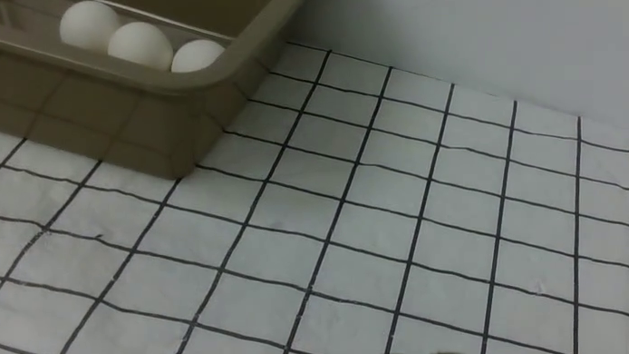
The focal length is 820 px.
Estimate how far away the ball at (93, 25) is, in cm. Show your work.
Physical size: about 3.4 cm
Edge pixels: (62, 18), (115, 31)
Apparent size = sqrt((115 - 62)^2 + (31 - 18)^2) = 55 px
Depth = focal length * physical size / apparent size = 820 * 3.4 / 55 = 50.7 cm
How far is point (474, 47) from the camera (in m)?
0.591
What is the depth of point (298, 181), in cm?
50.1
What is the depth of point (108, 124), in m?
0.455
